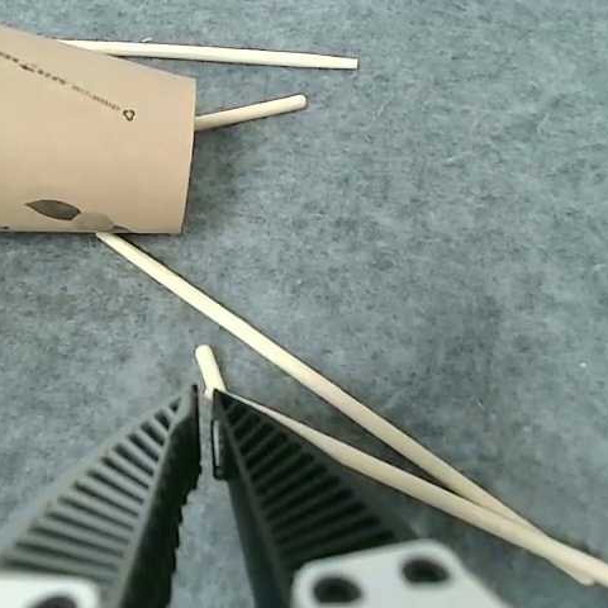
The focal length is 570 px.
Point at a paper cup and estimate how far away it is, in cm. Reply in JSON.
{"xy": [33, 141], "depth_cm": 13.7}
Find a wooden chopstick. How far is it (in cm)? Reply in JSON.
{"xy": [279, 357], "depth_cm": 15.7}
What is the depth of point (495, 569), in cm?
15.2
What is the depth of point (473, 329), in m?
0.171
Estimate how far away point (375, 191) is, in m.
0.183
